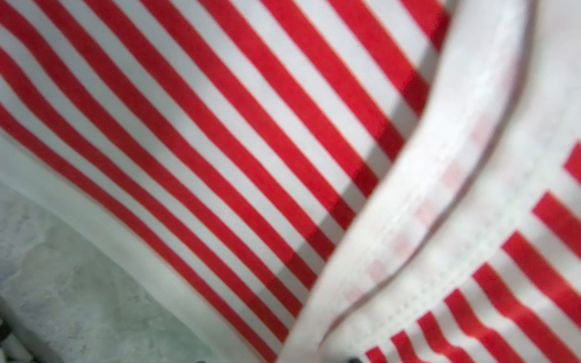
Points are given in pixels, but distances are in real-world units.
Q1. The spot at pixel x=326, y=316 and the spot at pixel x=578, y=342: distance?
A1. About 7 centimetres

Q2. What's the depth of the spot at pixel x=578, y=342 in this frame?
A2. About 8 centimetres

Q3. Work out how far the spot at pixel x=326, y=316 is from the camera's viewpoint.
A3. About 8 centimetres

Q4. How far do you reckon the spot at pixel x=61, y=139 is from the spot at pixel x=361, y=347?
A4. About 11 centimetres

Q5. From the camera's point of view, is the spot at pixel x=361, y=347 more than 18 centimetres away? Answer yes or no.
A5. No

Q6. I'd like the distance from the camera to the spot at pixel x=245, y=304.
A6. About 10 centimetres

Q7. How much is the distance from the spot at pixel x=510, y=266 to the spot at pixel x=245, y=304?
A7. About 8 centimetres

